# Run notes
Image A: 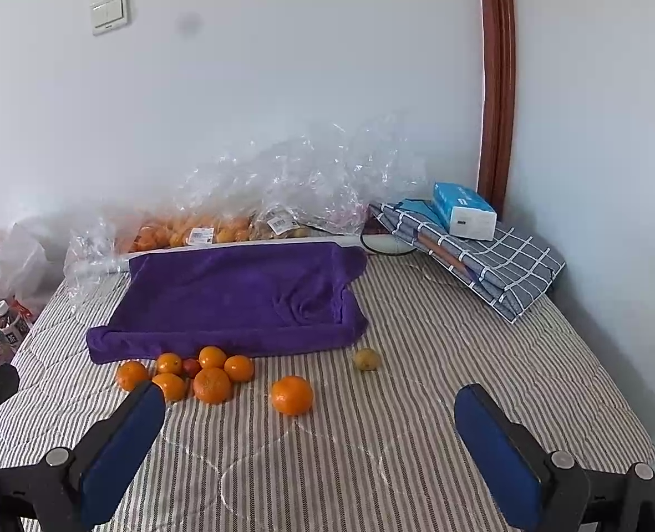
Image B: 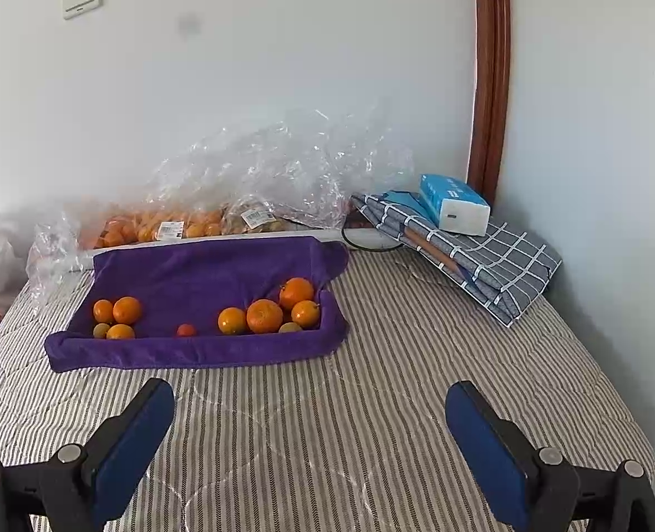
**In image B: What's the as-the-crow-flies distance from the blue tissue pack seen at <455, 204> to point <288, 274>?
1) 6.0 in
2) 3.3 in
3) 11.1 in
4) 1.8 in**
3

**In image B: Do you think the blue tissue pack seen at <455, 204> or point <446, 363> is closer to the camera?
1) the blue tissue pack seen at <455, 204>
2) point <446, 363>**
2

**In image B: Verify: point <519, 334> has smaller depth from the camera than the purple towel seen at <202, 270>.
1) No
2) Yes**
2

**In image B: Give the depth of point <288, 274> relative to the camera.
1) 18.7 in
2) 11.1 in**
1

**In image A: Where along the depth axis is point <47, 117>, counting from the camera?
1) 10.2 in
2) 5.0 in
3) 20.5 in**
3

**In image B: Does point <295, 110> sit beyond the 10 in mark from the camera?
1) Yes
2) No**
1

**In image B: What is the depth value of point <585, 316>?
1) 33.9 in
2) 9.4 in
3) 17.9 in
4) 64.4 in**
3

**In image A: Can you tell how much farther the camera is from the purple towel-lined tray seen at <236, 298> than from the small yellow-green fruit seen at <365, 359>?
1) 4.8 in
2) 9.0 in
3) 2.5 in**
1

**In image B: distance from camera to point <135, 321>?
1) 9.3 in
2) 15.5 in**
2

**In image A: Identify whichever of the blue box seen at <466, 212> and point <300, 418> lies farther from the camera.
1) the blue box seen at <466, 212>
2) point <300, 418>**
1

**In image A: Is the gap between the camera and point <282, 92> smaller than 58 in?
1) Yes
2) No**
1

